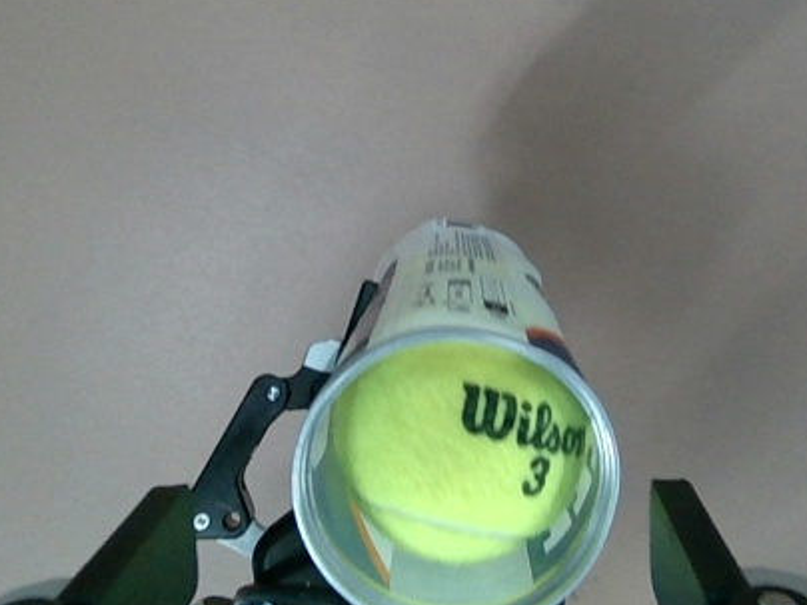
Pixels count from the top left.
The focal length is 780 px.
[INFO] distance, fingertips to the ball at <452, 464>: 3.2cm.
